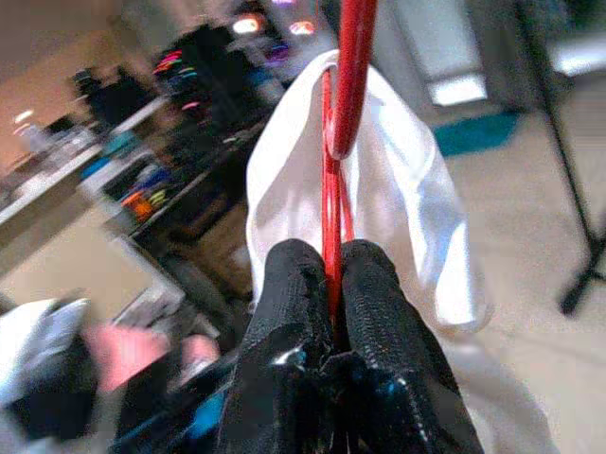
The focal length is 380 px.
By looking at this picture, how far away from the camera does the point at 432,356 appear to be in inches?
2.43

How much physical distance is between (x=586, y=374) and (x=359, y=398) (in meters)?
1.05

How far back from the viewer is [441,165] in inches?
6.36

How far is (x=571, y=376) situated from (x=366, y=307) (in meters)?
1.04

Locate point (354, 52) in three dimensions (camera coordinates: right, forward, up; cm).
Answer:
(0.9, 6.3, 2.8)

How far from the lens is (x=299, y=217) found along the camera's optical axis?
158mm

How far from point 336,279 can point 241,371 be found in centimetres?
2.9

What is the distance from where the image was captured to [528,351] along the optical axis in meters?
0.92

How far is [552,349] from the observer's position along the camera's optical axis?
90.0 centimetres

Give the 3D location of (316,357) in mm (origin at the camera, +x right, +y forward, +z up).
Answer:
(2, 61, -21)

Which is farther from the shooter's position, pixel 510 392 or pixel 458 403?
pixel 510 392

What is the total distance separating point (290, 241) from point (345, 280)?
0.66 inches

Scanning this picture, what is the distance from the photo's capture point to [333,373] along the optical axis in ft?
0.20

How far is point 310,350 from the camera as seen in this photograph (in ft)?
0.20

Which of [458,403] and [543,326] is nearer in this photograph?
[458,403]

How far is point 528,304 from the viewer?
0.99 metres

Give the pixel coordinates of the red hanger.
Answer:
[333, 213]
